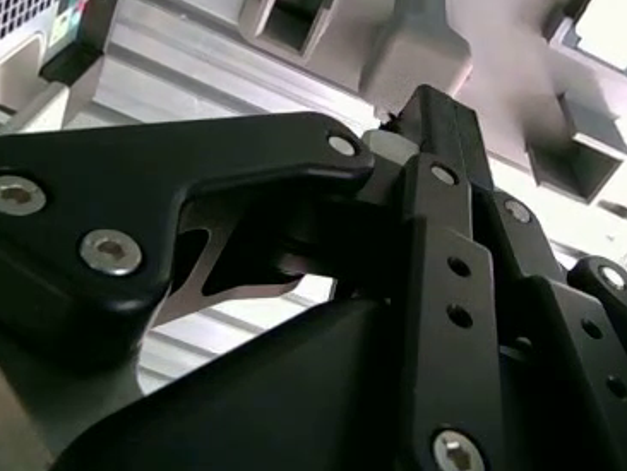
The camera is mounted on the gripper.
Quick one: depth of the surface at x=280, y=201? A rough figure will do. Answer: 10 cm
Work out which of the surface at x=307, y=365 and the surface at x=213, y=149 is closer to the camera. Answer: the surface at x=307, y=365
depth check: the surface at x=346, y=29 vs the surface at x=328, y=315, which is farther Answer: the surface at x=346, y=29
